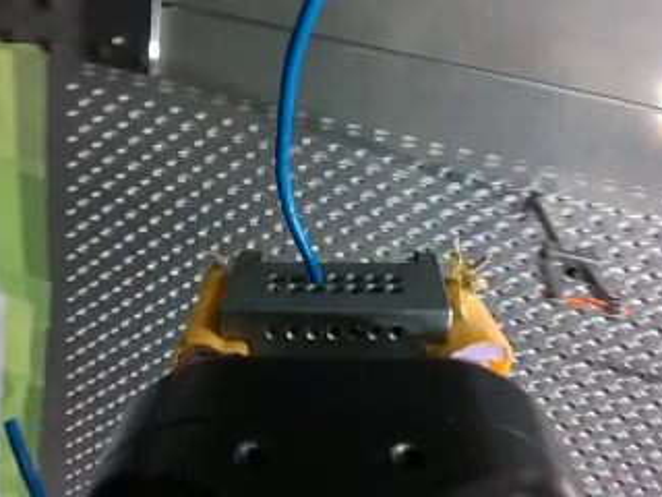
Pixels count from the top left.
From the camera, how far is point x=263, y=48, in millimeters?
Approx. 464 millimeters.
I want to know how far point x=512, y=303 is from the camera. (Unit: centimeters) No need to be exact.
Approx. 49 centimeters.
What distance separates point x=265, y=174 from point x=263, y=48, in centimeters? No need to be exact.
Approx. 9 centimeters.
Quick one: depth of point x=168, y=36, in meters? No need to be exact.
Approx. 0.47 meters.
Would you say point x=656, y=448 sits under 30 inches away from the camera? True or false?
True.
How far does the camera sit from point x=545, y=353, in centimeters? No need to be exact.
Approx. 50 centimeters.
